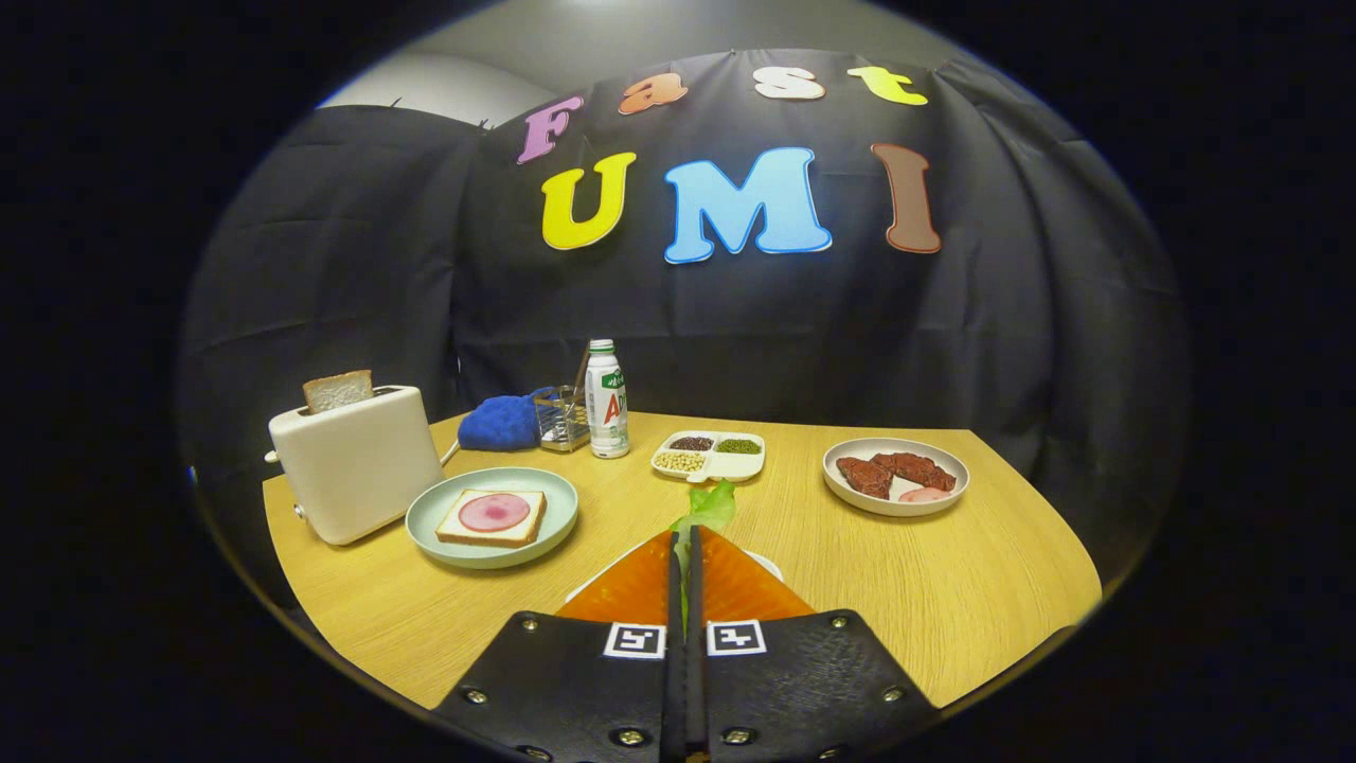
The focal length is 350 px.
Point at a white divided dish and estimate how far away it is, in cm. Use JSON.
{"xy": [732, 467], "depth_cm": 46.4}
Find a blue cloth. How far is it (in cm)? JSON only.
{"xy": [496, 427], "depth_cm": 54.5}
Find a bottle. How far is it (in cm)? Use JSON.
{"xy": [605, 383], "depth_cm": 50.9}
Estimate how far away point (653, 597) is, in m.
0.087
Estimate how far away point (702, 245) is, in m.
0.675
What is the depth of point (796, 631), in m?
0.060
